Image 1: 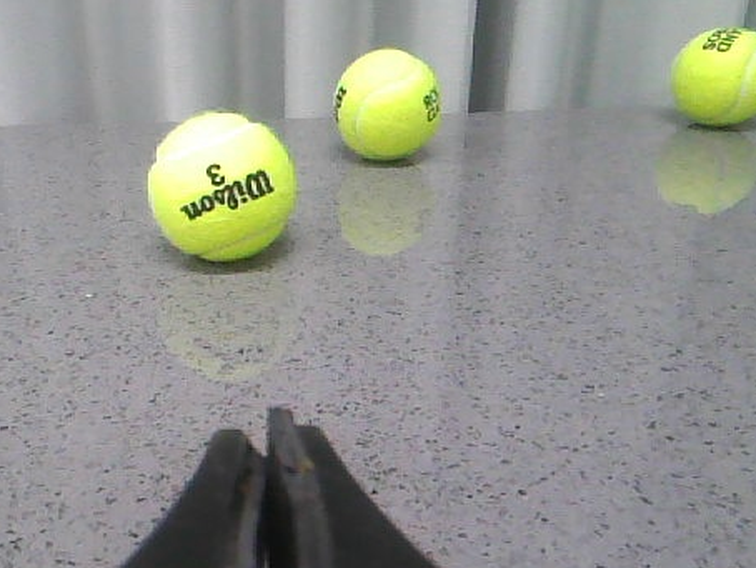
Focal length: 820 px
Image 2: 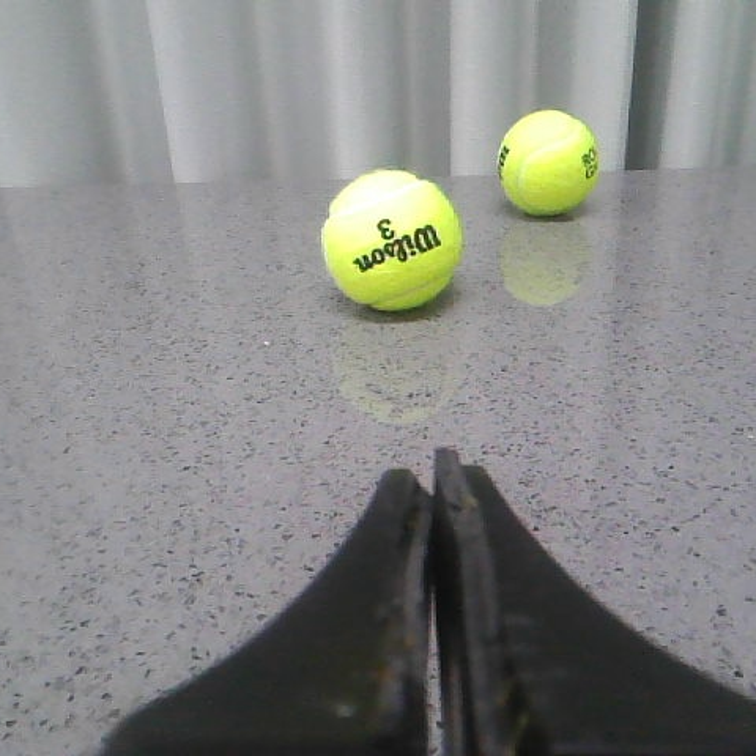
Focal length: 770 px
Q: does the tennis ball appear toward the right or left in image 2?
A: right
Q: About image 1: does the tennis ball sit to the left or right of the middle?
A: left
